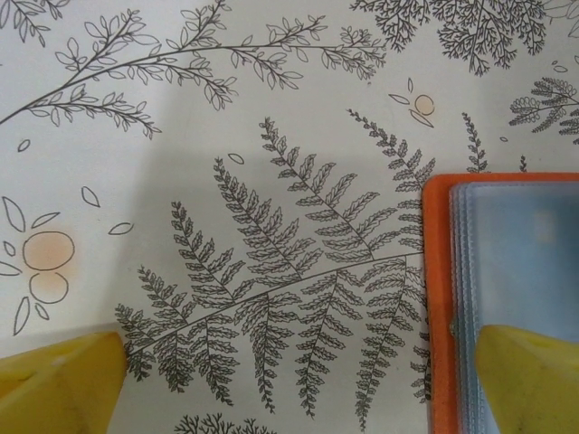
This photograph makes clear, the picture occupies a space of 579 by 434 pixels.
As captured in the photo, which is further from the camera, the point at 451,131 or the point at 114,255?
the point at 451,131

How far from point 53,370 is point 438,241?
0.109 m

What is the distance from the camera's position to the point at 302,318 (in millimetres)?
110

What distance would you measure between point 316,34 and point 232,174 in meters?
0.055

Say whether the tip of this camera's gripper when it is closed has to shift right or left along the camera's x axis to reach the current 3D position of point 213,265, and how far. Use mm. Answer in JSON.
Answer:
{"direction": "left", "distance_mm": 25}

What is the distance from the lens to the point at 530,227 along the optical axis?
0.116 metres

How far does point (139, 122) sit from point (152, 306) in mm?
54

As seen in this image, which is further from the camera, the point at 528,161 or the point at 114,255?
the point at 528,161

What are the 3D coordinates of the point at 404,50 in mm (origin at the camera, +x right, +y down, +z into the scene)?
(39, -59, 122)

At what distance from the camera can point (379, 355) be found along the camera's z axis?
4.50 inches

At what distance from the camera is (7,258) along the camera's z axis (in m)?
0.094

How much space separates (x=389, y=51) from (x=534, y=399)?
0.108 metres

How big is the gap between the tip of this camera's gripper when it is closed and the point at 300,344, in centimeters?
1.6

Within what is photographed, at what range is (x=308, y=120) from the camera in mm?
114

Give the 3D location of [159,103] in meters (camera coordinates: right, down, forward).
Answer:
(-0.040, -0.034, 0.105)

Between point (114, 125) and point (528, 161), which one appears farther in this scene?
point (528, 161)

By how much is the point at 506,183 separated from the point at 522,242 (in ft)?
0.066

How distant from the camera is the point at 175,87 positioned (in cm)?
10.6

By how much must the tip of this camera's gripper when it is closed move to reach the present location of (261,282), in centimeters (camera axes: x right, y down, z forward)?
(-1.1, -1.4, 1.4)

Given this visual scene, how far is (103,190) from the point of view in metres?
0.100

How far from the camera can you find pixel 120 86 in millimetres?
103

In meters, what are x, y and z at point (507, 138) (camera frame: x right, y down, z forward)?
(0.079, -0.029, 0.129)

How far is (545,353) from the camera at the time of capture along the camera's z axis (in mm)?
73

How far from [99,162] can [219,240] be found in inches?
1.61

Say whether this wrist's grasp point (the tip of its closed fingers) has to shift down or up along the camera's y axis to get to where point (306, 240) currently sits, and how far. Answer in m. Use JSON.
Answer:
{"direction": "up", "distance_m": 0.027}
